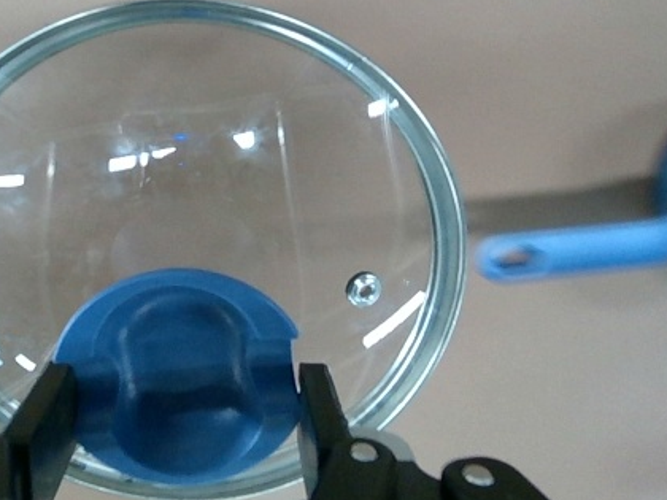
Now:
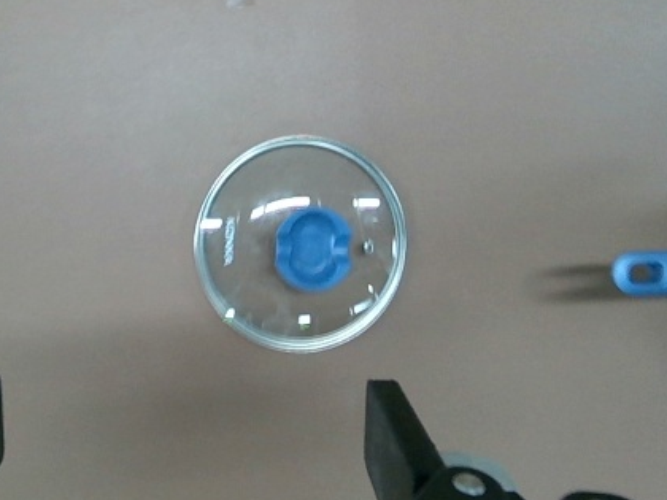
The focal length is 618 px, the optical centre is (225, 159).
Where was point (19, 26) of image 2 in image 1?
out of view
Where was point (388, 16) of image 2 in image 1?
out of view
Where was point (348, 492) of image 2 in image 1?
hidden
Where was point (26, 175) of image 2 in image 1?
out of view
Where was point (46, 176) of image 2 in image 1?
out of view
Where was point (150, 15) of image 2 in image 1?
out of view
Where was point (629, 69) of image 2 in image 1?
out of view
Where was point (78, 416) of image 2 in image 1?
out of view
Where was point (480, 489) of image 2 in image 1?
on the gripper
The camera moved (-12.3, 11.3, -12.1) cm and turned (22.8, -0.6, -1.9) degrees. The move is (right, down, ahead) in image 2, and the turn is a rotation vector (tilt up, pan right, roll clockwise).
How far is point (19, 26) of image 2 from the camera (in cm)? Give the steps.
In image 1: out of view, so can't triangulate
Estimated depth ≈ 49.3 cm
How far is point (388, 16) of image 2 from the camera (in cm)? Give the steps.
In image 1: out of view, so can't triangulate
Estimated depth ≈ 51.2 cm
